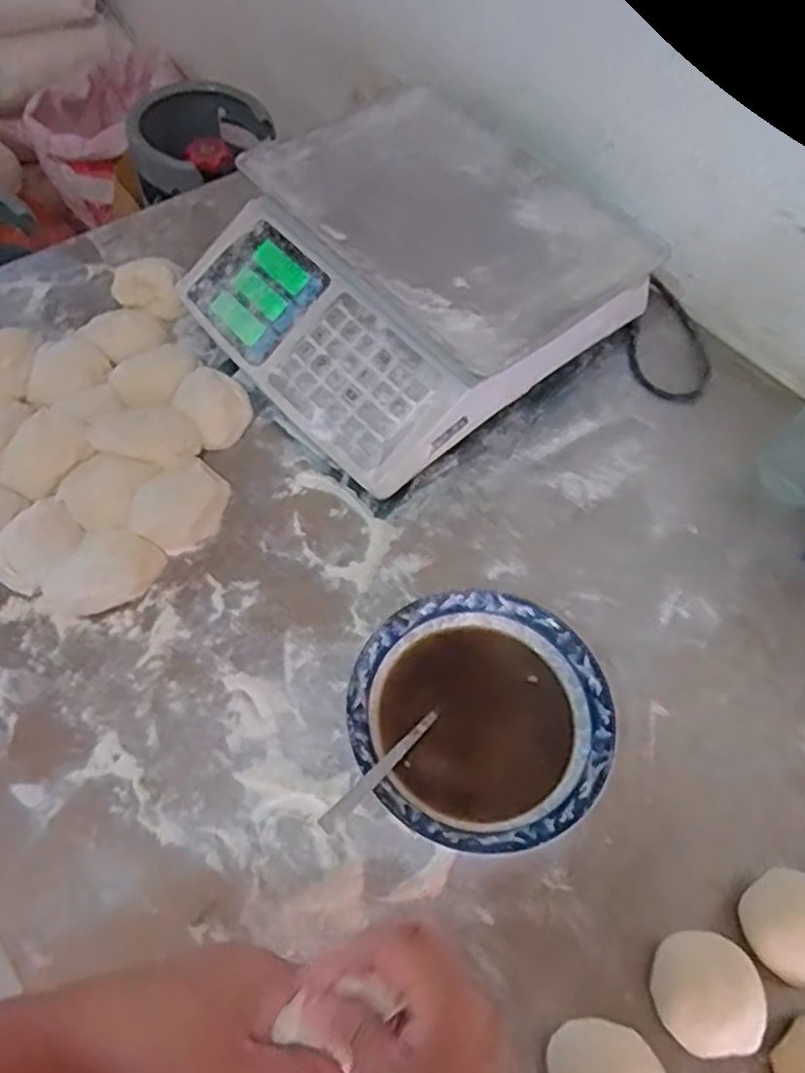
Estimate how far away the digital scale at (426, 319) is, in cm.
68.8
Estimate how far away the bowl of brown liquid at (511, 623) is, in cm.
50.0
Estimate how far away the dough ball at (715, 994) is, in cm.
42.5
